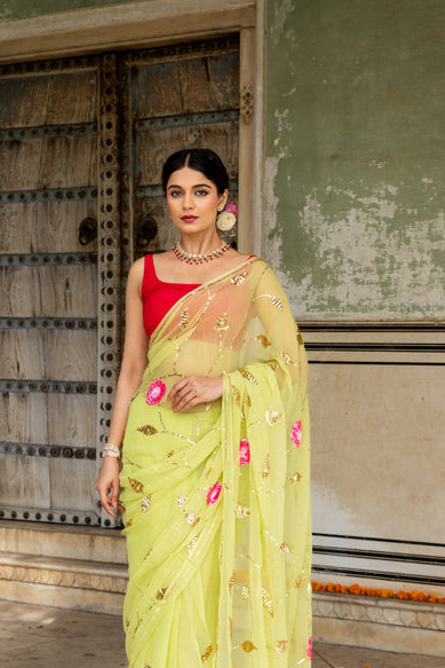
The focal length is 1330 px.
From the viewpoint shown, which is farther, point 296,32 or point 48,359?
point 48,359

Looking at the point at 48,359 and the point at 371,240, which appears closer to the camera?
the point at 371,240

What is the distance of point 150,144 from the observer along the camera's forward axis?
21.6ft

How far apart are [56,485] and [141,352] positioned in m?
3.18

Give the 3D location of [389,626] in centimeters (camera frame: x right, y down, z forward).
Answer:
(69, 120, 550)

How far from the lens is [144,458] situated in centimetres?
357

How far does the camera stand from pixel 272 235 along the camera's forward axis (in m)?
5.86

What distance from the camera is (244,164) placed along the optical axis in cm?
605

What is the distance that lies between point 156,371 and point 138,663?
0.77 meters

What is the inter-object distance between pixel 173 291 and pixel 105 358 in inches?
118

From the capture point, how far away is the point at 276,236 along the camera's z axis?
5857 mm

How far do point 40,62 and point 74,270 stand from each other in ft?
3.66

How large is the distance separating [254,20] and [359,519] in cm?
228

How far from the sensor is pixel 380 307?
5577 millimetres

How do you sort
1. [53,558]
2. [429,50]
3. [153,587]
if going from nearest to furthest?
[153,587], [429,50], [53,558]

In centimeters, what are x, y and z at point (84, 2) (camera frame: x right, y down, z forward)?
(-68, -162, 648)

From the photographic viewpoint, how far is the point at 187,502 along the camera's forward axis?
138 inches

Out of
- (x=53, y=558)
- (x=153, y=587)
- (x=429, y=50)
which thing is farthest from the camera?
(x=53, y=558)

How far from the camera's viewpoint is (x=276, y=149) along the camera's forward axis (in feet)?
19.3

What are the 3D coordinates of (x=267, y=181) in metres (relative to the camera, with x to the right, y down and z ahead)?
(0.20, -0.68, 5.90)

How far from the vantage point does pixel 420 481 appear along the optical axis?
5477mm

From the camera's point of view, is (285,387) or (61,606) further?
(61,606)

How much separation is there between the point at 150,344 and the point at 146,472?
15.2 inches
